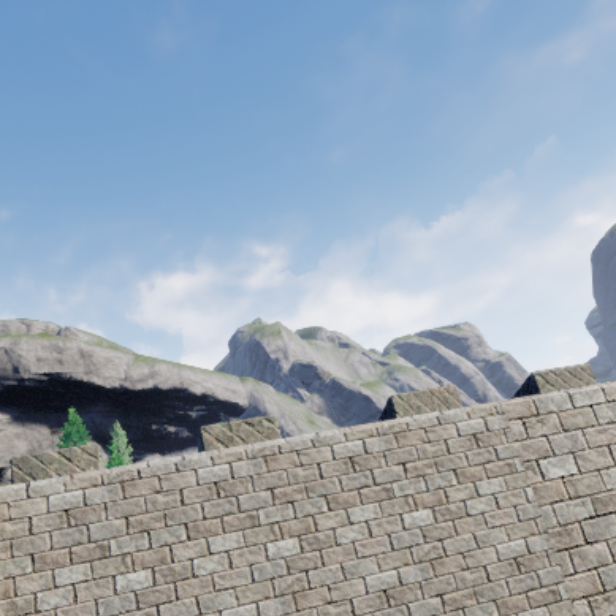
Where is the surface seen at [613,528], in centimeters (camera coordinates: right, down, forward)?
(256, 193, 458)

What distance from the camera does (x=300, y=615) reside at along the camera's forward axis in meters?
3.51

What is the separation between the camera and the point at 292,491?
387cm

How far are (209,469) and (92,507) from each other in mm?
914

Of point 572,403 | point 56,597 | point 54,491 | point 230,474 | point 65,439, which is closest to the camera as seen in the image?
point 56,597

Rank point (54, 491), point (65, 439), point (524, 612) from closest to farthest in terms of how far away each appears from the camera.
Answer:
point (54, 491)
point (524, 612)
point (65, 439)

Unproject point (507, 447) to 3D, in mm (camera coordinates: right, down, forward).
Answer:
(1697, 1258, 4610)

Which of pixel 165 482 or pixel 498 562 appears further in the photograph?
pixel 498 562

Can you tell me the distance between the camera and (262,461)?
12.8 feet

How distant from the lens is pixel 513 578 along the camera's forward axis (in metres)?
4.12

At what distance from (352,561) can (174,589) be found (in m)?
1.37

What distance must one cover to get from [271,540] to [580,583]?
259 centimetres

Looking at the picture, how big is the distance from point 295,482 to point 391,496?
2.66 ft

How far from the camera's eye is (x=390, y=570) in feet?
12.6

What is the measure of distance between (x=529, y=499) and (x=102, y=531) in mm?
3519

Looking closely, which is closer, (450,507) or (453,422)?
(450,507)

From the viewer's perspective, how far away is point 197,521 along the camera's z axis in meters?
3.56

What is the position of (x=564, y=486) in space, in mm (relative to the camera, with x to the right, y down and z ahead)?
(2173, 1592, 4608)

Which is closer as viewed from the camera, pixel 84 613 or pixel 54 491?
pixel 84 613

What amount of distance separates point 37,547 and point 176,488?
3.47 ft

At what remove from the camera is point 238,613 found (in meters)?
3.38

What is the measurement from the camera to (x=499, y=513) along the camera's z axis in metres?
4.32

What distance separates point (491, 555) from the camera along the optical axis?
4.15 meters
